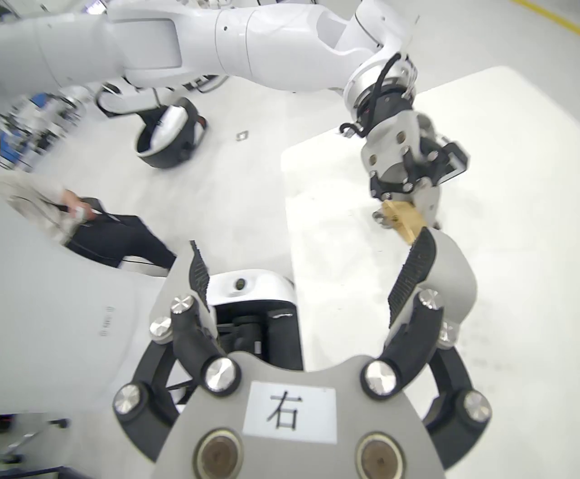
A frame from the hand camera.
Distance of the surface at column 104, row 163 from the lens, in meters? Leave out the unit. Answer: 3.08
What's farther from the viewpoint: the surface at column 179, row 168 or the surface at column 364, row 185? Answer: surface at column 179, row 168
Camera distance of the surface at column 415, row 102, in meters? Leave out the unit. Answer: 0.51
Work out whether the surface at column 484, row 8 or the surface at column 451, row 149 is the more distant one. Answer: surface at column 484, row 8
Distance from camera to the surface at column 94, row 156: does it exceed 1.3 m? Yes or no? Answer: yes
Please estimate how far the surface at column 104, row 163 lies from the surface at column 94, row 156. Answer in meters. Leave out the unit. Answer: 0.38
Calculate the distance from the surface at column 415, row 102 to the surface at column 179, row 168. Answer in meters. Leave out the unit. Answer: 2.29
